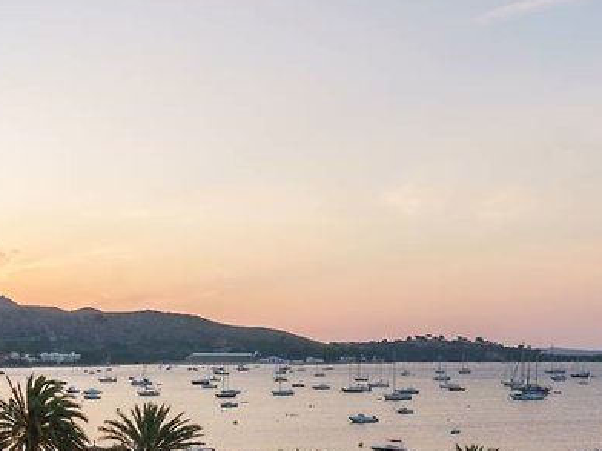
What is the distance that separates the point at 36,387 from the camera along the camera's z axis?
1952 inches

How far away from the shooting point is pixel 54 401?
49701 millimetres

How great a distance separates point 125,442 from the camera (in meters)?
49.6

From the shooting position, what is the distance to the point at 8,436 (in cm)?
4928

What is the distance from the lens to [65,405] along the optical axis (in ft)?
166
